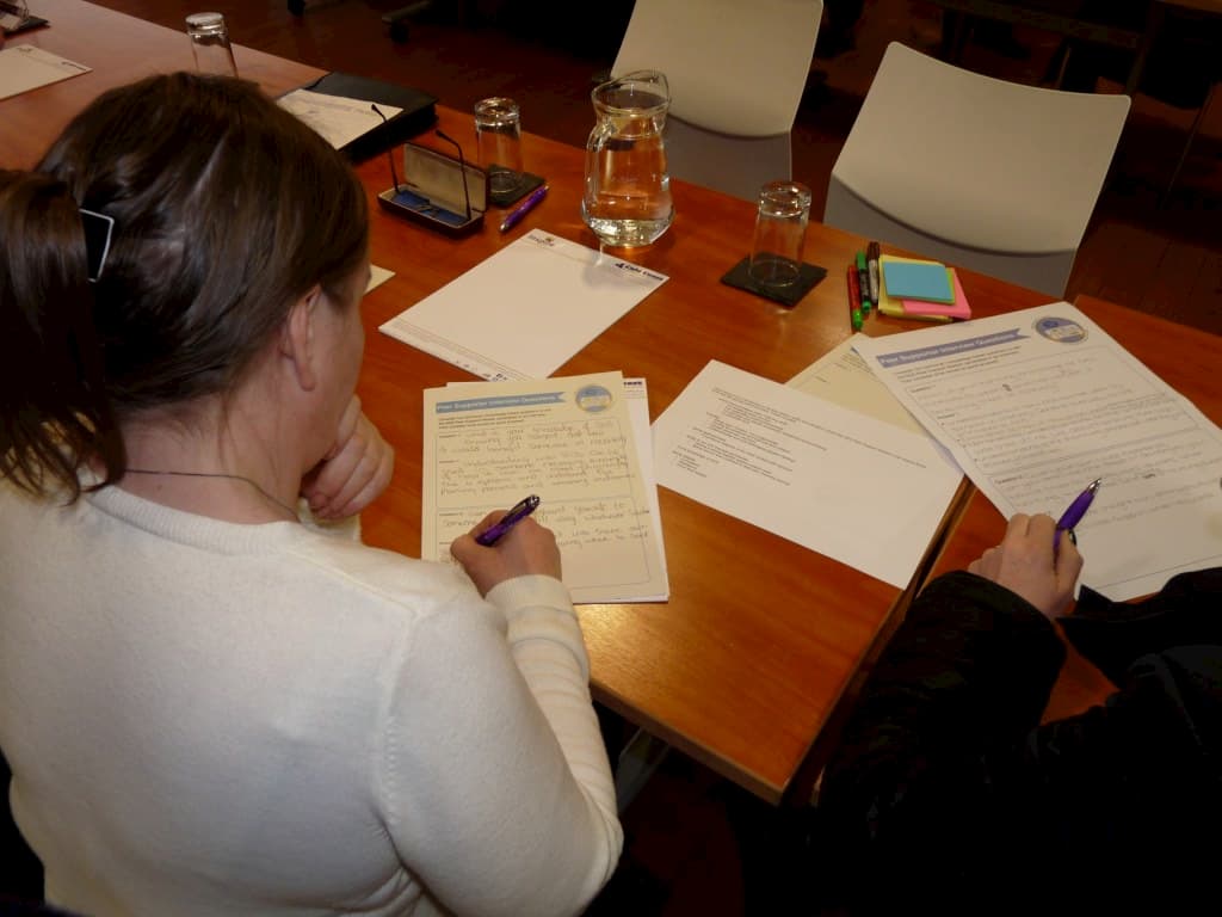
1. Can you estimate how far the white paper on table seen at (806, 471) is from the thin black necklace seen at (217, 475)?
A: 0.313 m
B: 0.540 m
B: 0.540 m
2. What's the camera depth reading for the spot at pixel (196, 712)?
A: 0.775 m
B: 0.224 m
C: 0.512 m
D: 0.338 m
A: 0.775 m
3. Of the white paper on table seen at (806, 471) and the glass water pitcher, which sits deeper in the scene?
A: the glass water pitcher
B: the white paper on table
A: the glass water pitcher
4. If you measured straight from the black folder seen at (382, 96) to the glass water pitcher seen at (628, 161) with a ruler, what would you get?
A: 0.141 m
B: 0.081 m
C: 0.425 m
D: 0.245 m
C: 0.425 m
